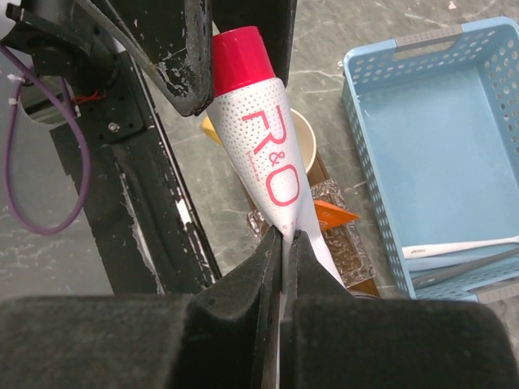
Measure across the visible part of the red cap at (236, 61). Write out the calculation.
Physical size ~ 1.9 cm
Edge pixels: (226, 31), (244, 85)
Size in pixels = sqrt((244 - 226)**2 + (85 - 31)**2) = 57 px
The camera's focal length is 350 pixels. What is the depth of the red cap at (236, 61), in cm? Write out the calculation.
Distance = focal length * physical size / size in pixels = 350 * 1.9 / 57 = 11.7 cm
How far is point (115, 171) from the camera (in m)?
0.442
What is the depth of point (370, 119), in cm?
46.2
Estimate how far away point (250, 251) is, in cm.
43.5
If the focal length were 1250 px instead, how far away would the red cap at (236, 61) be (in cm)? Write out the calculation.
Distance = focal length * physical size / size in pixels = 1250 * 1.9 / 57 = 41.7 cm
